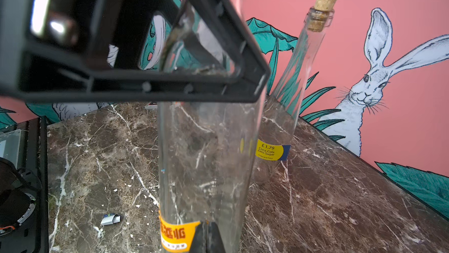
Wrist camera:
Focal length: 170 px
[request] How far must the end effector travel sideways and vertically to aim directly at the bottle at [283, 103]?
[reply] right 12.5 cm; up 0.6 cm
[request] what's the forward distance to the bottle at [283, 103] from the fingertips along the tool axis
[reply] approx. 20.3 cm
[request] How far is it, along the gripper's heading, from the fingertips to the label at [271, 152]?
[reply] approx. 20.9 cm
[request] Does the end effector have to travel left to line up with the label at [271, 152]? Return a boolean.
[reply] false
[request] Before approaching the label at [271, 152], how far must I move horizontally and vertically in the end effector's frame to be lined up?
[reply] right 12.4 cm; down 8.5 cm
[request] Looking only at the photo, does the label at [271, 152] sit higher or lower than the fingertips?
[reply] higher
